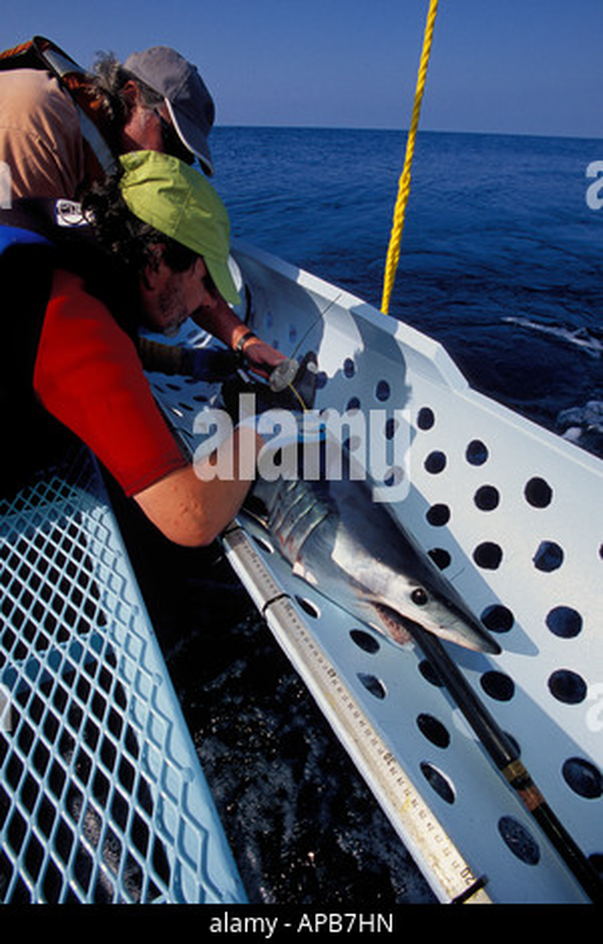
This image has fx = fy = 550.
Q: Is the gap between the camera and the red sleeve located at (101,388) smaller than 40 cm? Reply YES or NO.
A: NO.
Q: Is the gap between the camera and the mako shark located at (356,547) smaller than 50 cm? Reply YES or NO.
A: NO.
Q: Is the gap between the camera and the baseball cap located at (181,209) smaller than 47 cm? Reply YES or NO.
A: NO.
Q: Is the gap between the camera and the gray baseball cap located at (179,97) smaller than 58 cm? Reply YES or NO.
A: NO.
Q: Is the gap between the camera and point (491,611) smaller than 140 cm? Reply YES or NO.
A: YES.
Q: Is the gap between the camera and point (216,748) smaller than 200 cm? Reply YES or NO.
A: YES.
